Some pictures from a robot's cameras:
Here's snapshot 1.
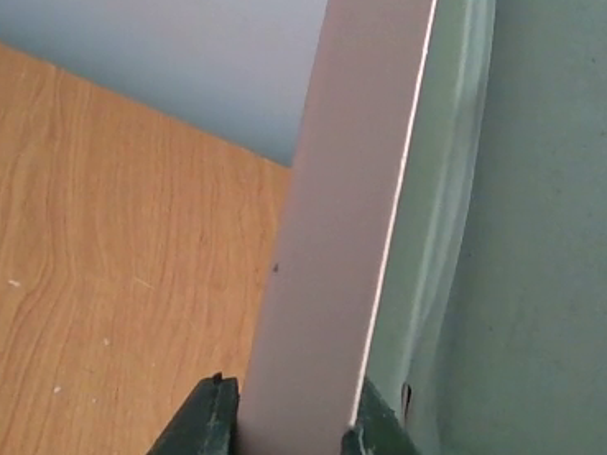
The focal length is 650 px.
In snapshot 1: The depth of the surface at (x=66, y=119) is 521 millimetres.
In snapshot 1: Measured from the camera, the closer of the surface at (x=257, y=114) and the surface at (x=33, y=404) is the surface at (x=33, y=404).
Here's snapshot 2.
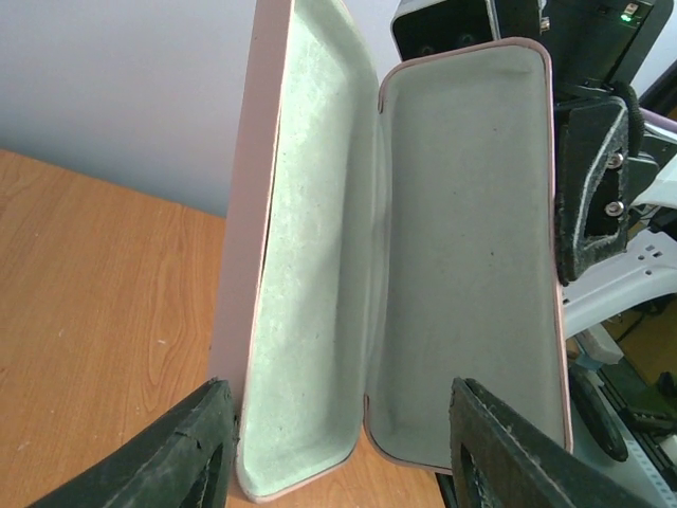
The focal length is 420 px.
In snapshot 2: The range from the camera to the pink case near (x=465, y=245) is 148 millimetres.
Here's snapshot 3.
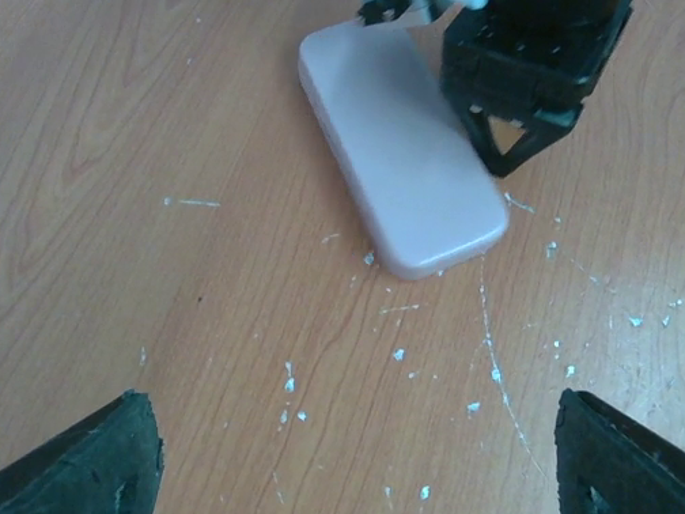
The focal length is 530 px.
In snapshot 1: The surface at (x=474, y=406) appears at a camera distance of 151 millimetres.
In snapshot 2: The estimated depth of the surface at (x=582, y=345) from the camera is 792 millimetres.
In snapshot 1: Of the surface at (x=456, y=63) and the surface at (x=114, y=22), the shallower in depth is the surface at (x=456, y=63).
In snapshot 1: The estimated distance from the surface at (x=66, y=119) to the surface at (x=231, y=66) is 189 millimetres.
